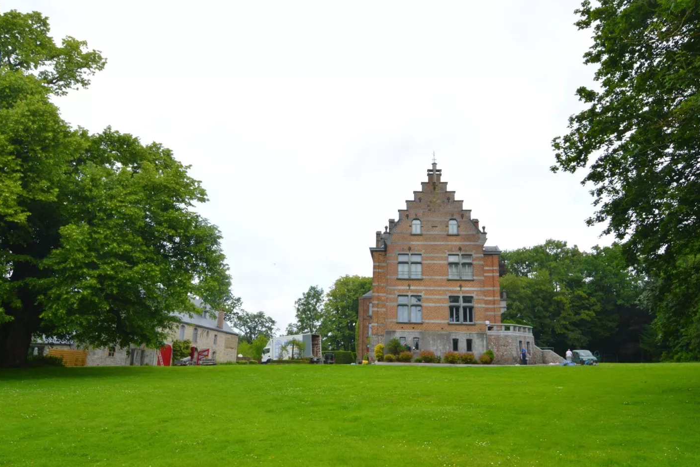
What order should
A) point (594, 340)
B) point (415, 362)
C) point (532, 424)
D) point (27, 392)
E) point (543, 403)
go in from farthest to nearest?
1. point (594, 340)
2. point (415, 362)
3. point (27, 392)
4. point (543, 403)
5. point (532, 424)

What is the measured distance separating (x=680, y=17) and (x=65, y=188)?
24.6 meters

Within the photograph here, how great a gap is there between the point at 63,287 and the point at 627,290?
219 feet

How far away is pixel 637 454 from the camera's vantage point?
981cm

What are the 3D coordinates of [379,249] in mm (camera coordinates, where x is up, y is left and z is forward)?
(-1285, -2412, 43341)

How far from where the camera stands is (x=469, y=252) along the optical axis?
1672 inches

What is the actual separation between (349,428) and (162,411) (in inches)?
217

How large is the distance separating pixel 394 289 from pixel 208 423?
29971 millimetres

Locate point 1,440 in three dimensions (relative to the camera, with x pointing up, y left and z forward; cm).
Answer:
(-451, 759, 1160)

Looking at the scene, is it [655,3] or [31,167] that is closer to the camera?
[655,3]

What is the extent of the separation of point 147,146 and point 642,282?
214 feet

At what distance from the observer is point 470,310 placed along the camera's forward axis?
41435mm

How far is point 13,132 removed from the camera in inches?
880

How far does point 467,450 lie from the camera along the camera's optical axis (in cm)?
1051

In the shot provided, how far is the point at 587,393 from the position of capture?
17.0 m

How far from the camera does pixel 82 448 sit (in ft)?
36.4

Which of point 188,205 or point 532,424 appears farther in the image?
point 188,205

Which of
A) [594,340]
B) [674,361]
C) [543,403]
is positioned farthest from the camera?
[594,340]

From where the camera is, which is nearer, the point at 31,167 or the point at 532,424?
the point at 532,424

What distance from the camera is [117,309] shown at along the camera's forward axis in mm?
25674

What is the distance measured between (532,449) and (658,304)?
10492 mm

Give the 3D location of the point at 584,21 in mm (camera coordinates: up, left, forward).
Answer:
(6489, -7178, 16280)

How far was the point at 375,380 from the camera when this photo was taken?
21310 millimetres
